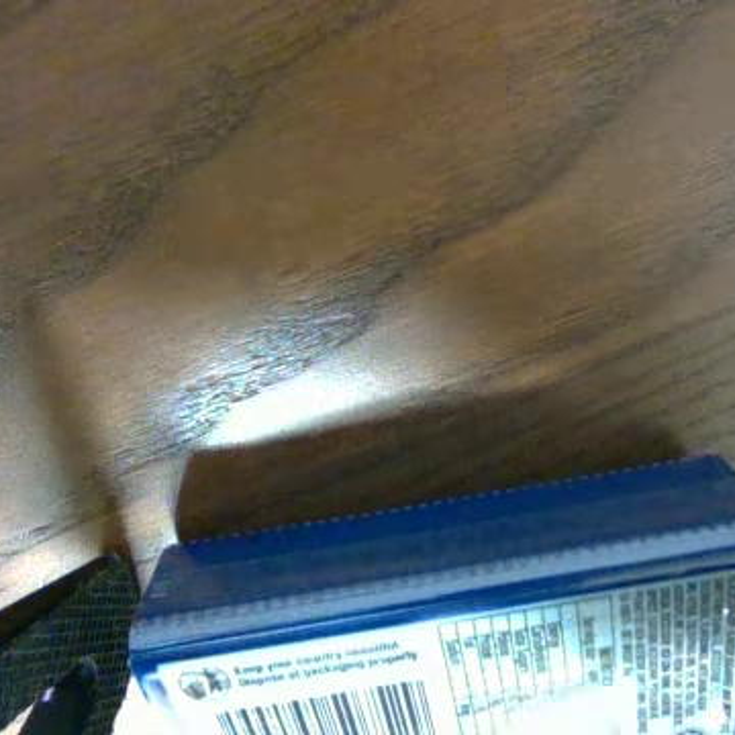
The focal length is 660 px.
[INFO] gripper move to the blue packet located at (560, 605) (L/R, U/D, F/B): 15 millimetres right, then 14 millimetres up, then 14 millimetres back
